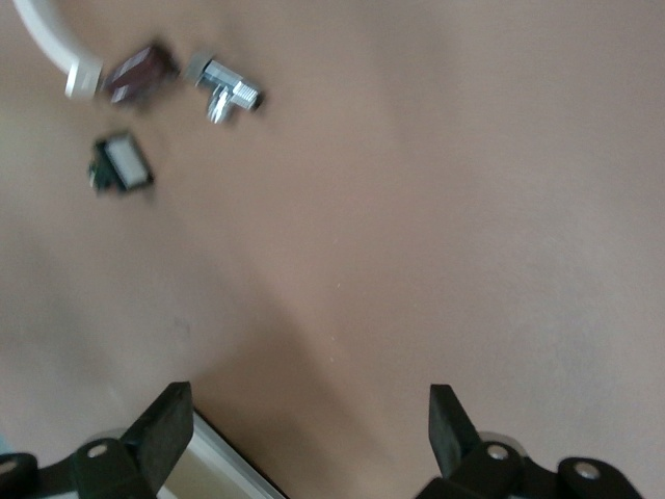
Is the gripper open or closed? The gripper is open, with a wide gap between its fingers.
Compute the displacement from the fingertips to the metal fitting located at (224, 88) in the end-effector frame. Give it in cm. In the end effector's own frame, reaching the metal fitting located at (224, 88) takes a move of 7.3 centimeters left, 17.3 centimeters up and 15.1 centimeters forward.
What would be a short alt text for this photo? Robot gripper above small parts on a pinkish-beige surface
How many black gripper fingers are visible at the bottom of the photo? Two gripper fingers
